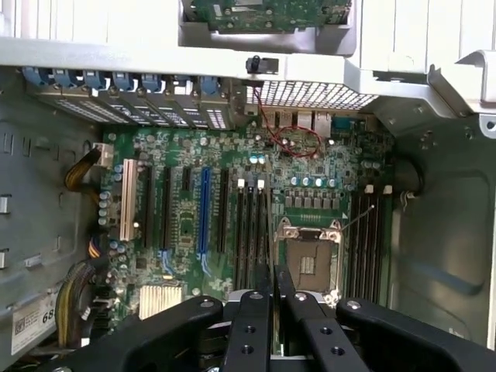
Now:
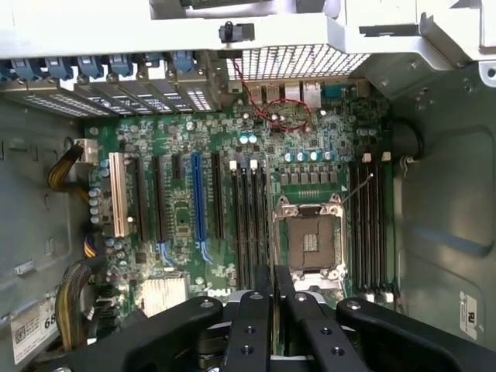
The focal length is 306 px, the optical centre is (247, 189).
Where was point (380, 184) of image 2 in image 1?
[380, 216]
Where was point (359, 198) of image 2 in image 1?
[358, 227]
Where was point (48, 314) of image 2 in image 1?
[47, 309]
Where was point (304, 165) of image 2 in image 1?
[309, 190]
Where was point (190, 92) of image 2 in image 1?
[209, 110]
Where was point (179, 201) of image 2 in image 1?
[185, 211]
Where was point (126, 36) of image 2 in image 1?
[161, 58]
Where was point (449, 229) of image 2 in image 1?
[443, 266]
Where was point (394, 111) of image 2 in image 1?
[399, 147]
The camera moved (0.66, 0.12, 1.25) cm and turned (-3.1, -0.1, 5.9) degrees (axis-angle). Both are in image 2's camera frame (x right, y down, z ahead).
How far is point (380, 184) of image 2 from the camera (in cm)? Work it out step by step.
Match in image 1: (380, 216)
Lens distortion: small
Without the rotation = (380, 216) rotated by (3.1, 0.1, -5.9) degrees = (382, 186)
Parallax in x = 382 - 380 = 2 px, too small to triangulate
Estimated depth ≈ 32.7 cm
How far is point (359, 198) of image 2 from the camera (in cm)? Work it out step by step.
Match in image 1: (358, 227)
Lens distortion: small
Without the rotation = (358, 227) rotated by (3.1, 0.1, -5.9) degrees = (361, 199)
Parallax in x = 361 - 359 = 2 px, too small to triangulate
Estimated depth ≈ 32.9 cm
